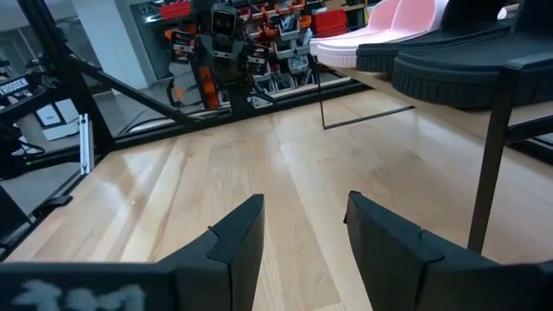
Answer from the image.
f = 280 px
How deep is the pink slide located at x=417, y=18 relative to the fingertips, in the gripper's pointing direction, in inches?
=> 11.4in
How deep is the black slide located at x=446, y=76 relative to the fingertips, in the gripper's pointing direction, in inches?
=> 3.0in
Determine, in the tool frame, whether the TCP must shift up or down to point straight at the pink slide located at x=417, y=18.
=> up
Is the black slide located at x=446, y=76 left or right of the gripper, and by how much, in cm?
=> 9.0cm to the right
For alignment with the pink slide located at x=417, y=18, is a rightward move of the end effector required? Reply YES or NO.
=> YES
